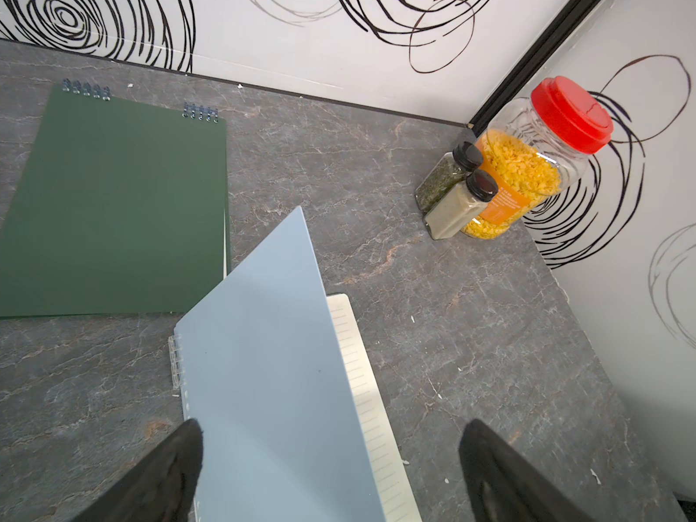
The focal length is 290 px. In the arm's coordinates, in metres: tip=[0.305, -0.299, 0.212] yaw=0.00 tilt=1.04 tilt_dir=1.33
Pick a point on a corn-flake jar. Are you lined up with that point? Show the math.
Corn-flake jar: at (545, 133)
Going straight down, the gripper lands at: (283, 434)
Gap right in the image: about 0.294 m
Gap up in the image: about 0.310 m
Image right, in the arm's axes = (cos(yaw), sin(yaw)) = (cos(0.00), sin(0.00)) = (1.000, 0.000)
Image up, in the arm's axes = (-sin(yaw), cos(yaw)) = (0.000, 1.000)
Move = gap right * image right + gap up * image up = 0.294 * (1.000, 0.000) + 0.310 * (0.000, 1.000) = (0.294, 0.310) m
Target = tip + move = (0.305, -0.299) + (0.294, 0.310) = (0.599, 0.011) m
Length of the move = sqrt(0.294^2 + 0.310^2) = 0.427 m
Lined up (within 0.02 m)? 0.427 >= 0.02, so no
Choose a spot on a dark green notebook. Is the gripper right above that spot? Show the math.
Dark green notebook: at (114, 240)
Going straight down, the gripper lands at: (283, 434)
Gap right in the image: about -0.151 m
Gap up in the image: about 0.160 m
Image right, in the arm's axes = (cos(yaw), sin(yaw)) = (cos(0.00), sin(0.00)) = (1.000, 0.000)
Image up, in the arm's axes = (-sin(yaw), cos(yaw)) = (0.000, 1.000)
Move = gap right * image right + gap up * image up = -0.151 * (1.000, 0.000) + 0.160 * (0.000, 1.000) = (-0.151, 0.160) m
Target = tip + move = (0.305, -0.299) + (-0.151, 0.160) = (0.154, -0.139) m
Length of the move = sqrt((-0.151)^2 + 0.160^2) = 0.220 m
Lined up (within 0.02 m)? 0.220 >= 0.02, so no
